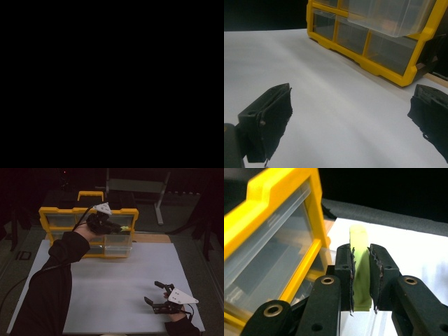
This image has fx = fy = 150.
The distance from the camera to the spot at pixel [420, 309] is 2.0 in.
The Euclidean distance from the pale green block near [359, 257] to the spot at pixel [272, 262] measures 3.5 in.
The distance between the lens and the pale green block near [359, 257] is 3.5 in.
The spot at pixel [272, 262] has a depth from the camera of 5.5 in.
